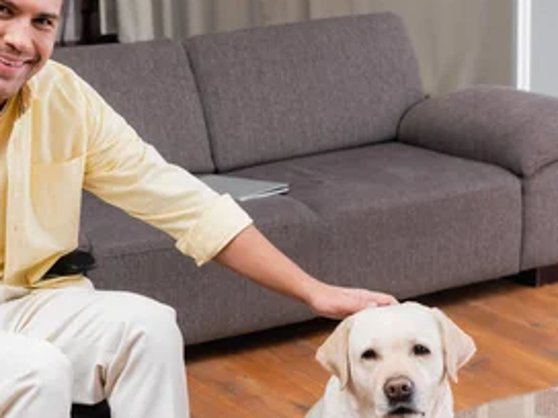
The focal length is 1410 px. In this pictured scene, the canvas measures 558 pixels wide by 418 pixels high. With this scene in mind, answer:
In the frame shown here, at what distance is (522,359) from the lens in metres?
3.24

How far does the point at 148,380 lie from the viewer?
186 centimetres

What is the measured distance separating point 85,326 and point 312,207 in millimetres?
1497

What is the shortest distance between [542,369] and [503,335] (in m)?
0.24

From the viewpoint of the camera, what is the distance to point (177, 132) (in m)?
3.60

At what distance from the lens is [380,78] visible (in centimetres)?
393

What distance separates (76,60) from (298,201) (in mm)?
670

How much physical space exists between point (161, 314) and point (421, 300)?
1.91 m

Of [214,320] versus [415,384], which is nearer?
[415,384]

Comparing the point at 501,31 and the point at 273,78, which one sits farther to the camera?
the point at 501,31

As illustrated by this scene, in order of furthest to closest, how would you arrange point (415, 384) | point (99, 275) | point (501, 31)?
1. point (501, 31)
2. point (99, 275)
3. point (415, 384)

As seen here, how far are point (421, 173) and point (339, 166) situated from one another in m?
0.22

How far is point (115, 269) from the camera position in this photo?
3.13 m

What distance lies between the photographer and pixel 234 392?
3096 millimetres

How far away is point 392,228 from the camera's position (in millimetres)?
3436

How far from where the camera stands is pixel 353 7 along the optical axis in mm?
6123

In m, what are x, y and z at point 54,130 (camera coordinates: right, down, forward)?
(-0.33, -0.12, 2.09)

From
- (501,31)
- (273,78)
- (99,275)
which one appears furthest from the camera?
(501,31)

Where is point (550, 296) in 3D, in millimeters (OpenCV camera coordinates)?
(693, 225, 3678)

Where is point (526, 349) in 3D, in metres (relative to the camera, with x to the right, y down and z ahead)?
(0.57, 0.33, 3.30)

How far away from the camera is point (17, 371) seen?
1753 mm

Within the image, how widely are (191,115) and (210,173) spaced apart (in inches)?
6.1
